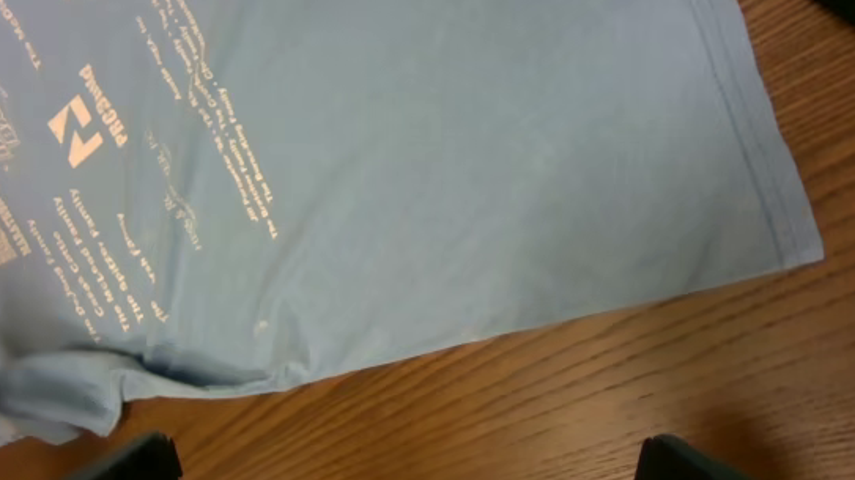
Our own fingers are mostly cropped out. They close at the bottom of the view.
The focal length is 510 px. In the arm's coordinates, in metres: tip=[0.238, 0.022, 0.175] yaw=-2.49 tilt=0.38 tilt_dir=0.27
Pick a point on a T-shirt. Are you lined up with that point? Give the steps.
T-shirt: pixel (276, 189)
Going straight down, the gripper lands at: (535, 246)
Offset right in the picture ≈ -0.156 m
Offset up in the picture ≈ 0.020 m
Picture right, in the arm's axes = (cos(yaw), sin(yaw)) = (cos(-2.49), sin(-2.49)) = (-0.795, -0.606)
Picture up, in the arm's axes = (-sin(yaw), cos(yaw)) = (0.606, -0.795)
Move = offset right · picture right + offset up · picture up = -0.156 · (-0.795, -0.606) + 0.020 · (0.606, -0.795) = (0.136, 0.079) m
Goal = tip + move = (0.238, 0.022) + (0.136, 0.079) = (0.374, 0.101) m
Distance to move = √(0.136² + 0.079²) = 0.157 m
Lined up (within 0.02 m)? 0.157 ≥ 0.02, so no
